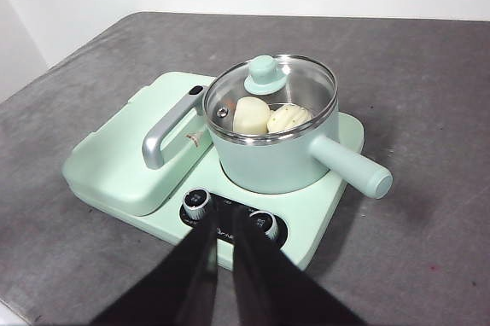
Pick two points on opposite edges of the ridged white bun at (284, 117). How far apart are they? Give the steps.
Real size ≈ 4.8 cm
Opposite edges: (267, 126), (305, 108)
Apparent size = √((305 - 267)² + (126 - 108)²) = 42 px
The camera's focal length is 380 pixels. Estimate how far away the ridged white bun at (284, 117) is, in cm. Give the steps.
Depth = focal length × real size / apparent size = 380 × 4.8 / 42 = 43.4 cm
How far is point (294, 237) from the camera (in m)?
0.40
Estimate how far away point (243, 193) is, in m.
0.46
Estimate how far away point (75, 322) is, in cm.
44.3
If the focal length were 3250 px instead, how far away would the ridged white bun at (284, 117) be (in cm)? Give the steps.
Depth = focal length × real size / apparent size = 3250 × 4.8 / 42 = 371.4 cm
